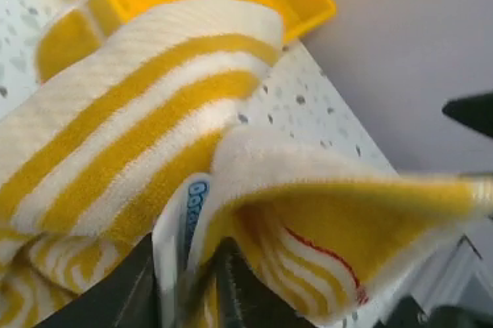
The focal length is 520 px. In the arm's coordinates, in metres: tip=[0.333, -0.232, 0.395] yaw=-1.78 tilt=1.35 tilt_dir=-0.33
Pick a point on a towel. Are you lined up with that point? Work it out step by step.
Towel: pixel (70, 178)
Where the gripper would land if lowered straight down: (189, 240)
Error right in the picture ≈ -0.034 m
Error up in the picture ≈ 0.016 m
Picture right, in the arm's axes = (cos(yaw), sin(yaw)) = (cos(-1.78), sin(-1.78)) = (-0.208, -0.978)
Picture up, in the arm's axes = (-sin(yaw), cos(yaw)) = (0.978, -0.208)
Move = error right × picture right + error up × picture up = -0.034 × (-0.208, -0.978) + 0.016 × (0.978, -0.208) = (0.023, 0.030) m
New position = tip + move = (0.333, -0.232) + (0.023, 0.030) = (0.356, -0.202) m
Length of the move = √(0.023² + 0.030²) = 0.038 m
Lined up (within 0.02 m)? 0.038 ≥ 0.02, so no
